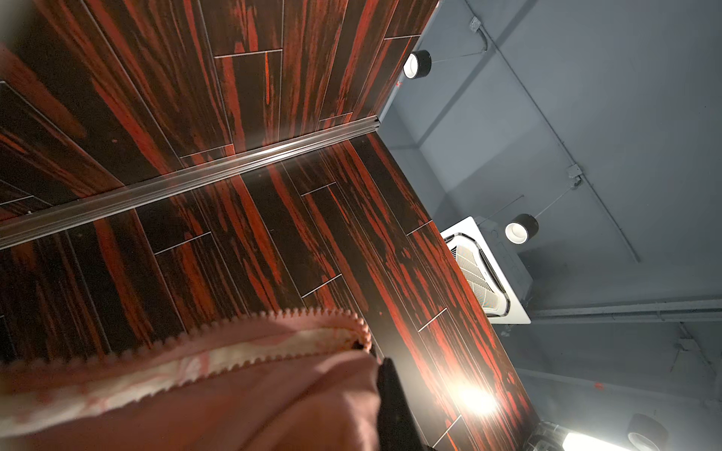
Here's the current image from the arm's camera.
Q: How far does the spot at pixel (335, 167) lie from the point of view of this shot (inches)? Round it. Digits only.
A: 30
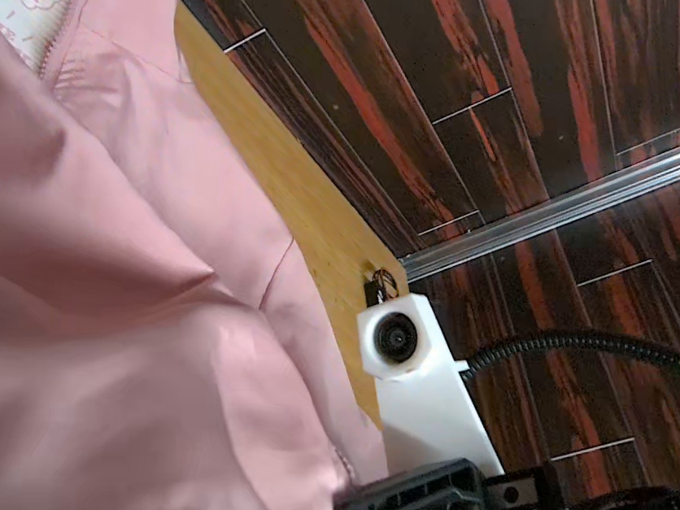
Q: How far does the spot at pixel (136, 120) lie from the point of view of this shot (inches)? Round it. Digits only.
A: 14
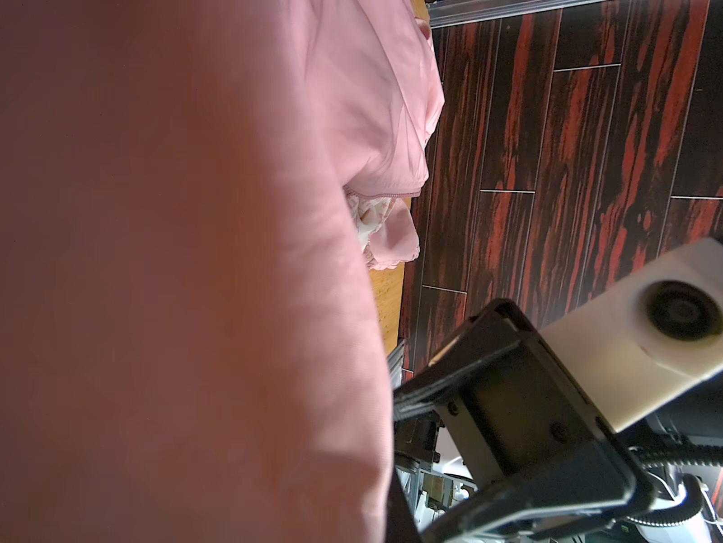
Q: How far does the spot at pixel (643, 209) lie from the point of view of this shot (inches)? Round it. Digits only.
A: 23
